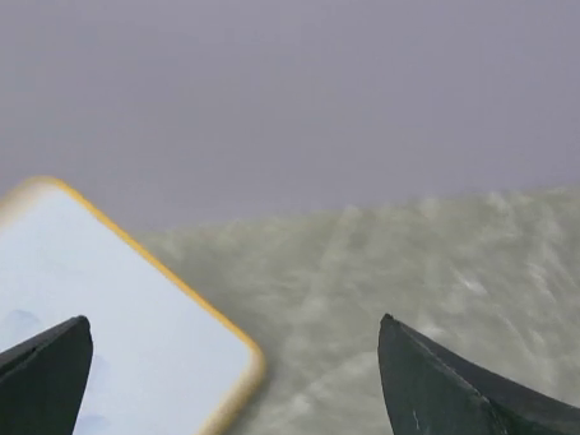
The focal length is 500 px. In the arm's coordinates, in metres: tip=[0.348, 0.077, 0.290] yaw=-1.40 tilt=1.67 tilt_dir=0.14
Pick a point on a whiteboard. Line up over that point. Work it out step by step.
Whiteboard: pixel (42, 260)
Spot straight below the gripper: below the image
Gap right in the image ≈ -0.230 m
Gap up in the image ≈ 0.230 m
Image right, in the arm's axes = (cos(yaw), sin(yaw)) = (cos(-1.40), sin(-1.40)) = (0.170, -0.985)
Image up, in the arm's axes = (-sin(yaw), cos(yaw)) = (0.985, 0.170)
Move = gap right × image right + gap up × image up = -0.230 × (0.170, -0.985) + 0.230 × (0.985, 0.170) = (0.187, 0.266) m
Target = tip + move = (0.348, 0.077) + (0.187, 0.266) = (0.535, 0.343) m
Distance to move = √(0.187² + 0.266²) = 0.325 m
Lined up before the move (within 0.02 m)? 0.325 ≥ 0.02, so no
